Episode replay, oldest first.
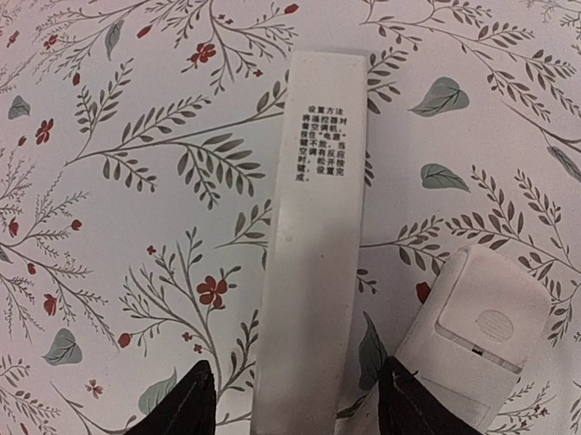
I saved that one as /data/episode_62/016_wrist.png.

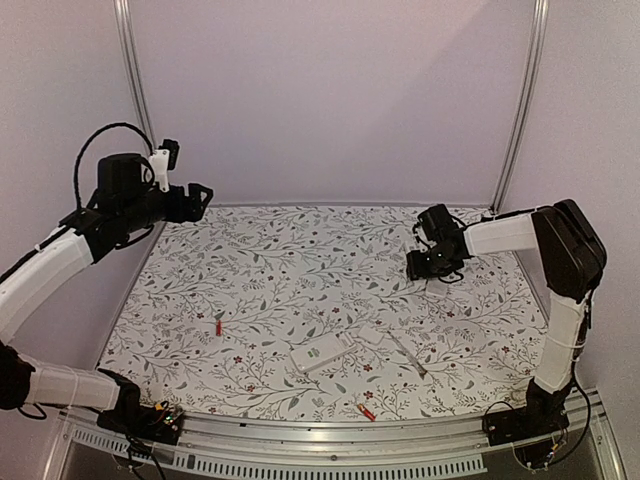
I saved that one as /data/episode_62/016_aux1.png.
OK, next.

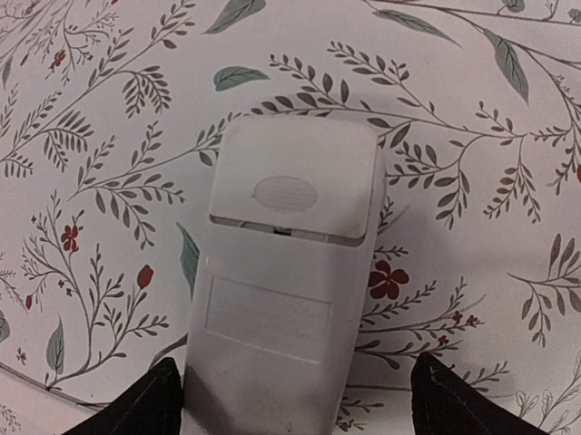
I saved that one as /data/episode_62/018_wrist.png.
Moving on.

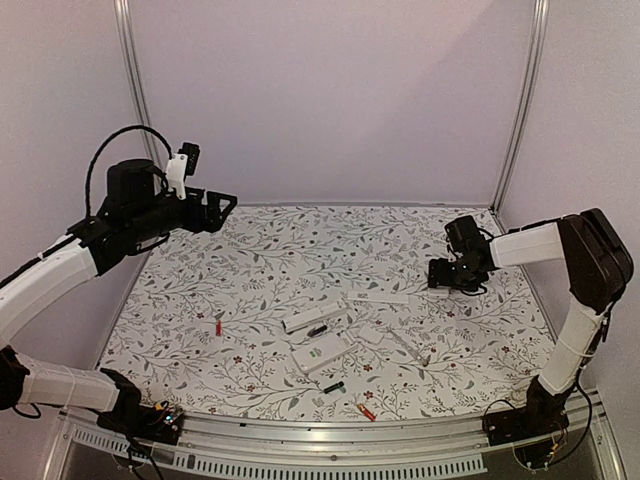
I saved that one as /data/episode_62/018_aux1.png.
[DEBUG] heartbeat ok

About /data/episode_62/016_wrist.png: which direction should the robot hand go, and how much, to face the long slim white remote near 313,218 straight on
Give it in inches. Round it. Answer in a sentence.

Depth aside, aligning with the long slim white remote near 313,218 needs a move of 0 inches to the right and 2 inches up.

